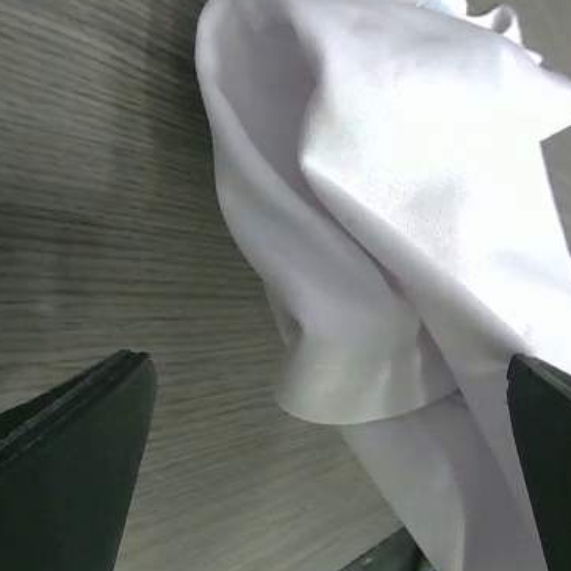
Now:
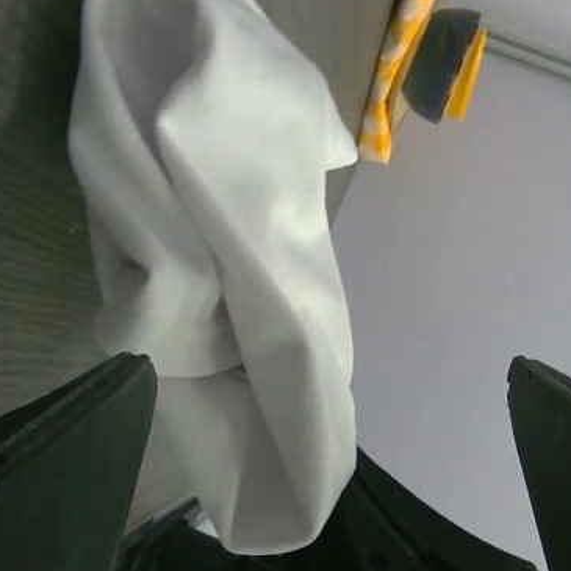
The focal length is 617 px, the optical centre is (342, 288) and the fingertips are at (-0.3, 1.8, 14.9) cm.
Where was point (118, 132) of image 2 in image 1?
[260, 185]
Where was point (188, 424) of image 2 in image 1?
[399, 468]
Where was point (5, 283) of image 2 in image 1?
[203, 339]
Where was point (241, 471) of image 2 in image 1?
[468, 512]
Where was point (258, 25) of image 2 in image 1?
[385, 16]
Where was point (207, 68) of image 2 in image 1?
[325, 89]
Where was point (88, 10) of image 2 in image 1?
[199, 67]
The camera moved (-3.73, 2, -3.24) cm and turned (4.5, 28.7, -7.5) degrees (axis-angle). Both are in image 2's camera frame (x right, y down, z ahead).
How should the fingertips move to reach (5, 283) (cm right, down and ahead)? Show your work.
Match in image 1: (203, 339)
Lens distortion: small
Corrected for the turn = (203, 339) rotated by (-4.5, -28.7, 7.5) degrees = (-217, 363)
Disparity in x = -217 - 5 = -222 px
Pixels from centre = -217 - 342 = -559 px
Depth = (focal length * move right - pixels from centre * move ahead) / disparity = (617 * (-3.73) - (-559) * (-3.24)) / (-222) = (-2301.41 - 1811.16) / (-222) = -4112.57 / (-222) = 18.5 cm
Right of the camera = (x - centre x) * depth / focal length = (5 - 342) * 18.5 / 617 = -10.1 cm
Down from the camera = (y - centre y) * depth / focal length = (283 - 288) * 18.5 / 617 = -0.1 cm
Offset = (right, down, depth) - fingertips = (-10.1, -0.1, 18.5) - (-0.3, 1.8, 14.9) = (-9.8, -1.9, 3.6) cm
Would the fingertips close on that exact spot? no
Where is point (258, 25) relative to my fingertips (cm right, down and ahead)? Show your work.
Match in image 1: (385, 16)
Lens distortion: small
Corrected for the turn = (385, 16) rotated by (-4.5, -28.7, 7.5) degrees = (99, 41)
Disparity in x = 99 - 258 = -159 px
Pixels from centre = 99 - 342 = -243 px
Depth = (focal length * move right - pixels from centre * move ahead) / disparity = (617 * (-3.73) - (-243) * (-3.24)) / (-159) = (-2301.41 - 787.32) / (-159) = -3088.73 / (-159) = 19.4 cm
Right of the camera = (x - centre x) * depth / focal length = (258 - 342) * 19.4 / 617 = -2.6 cm
Down from the camera = (y - centre y) * depth / focal length = (25 - 288) * 19.4 / 617 = -8.3 cm
Offset = (right, down, depth) - fingertips = (-2.6, -8.3, 19.4) - (-0.3, 1.8, 14.9) = (-2.3, -10.1, 4.5) cm
Would the fingertips close on that exact spot? no
